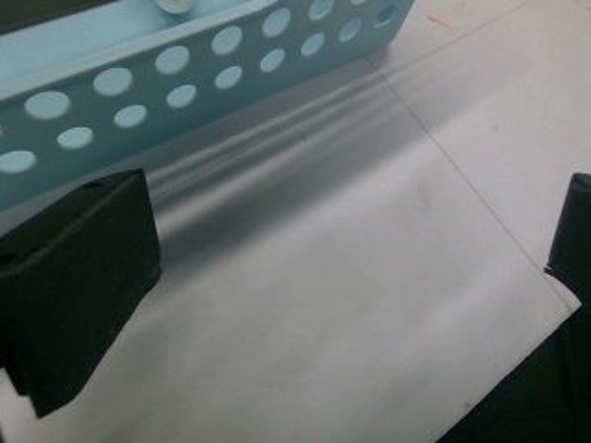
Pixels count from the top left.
- Who's farther from the camera here, the blue basket near (102, 91) or point (106, 146)?
- Point (106, 146)
- Depth-wise, point (396, 242) or point (119, 394): which comes first?
- Point (119, 394)
- What's the z-distance of point (272, 266) from the camera? Roughly is fine.
- 125 mm
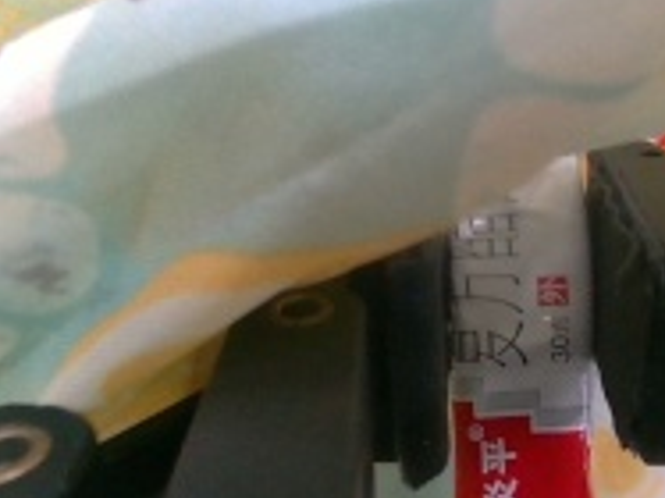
- What's the z-distance of the red-and-white ointment tube near (520, 432) from the camera? Roughly is fine.
- 87 mm
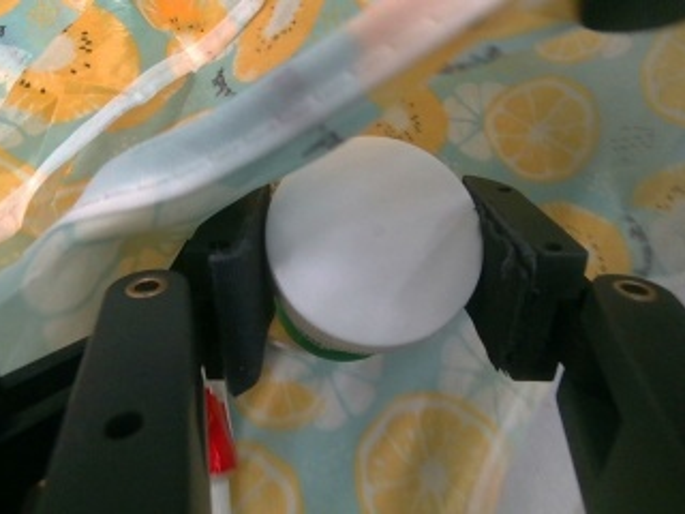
- What's the z-distance of the white jar near (371, 258) from the camera? Roughly is fine.
- 80 mm
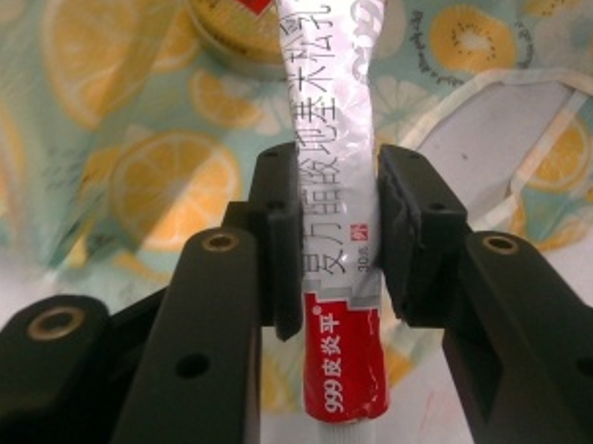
- What's the z-distance of the round yellow tin near (229, 34) from the camera? Roughly is fine.
- 168 mm
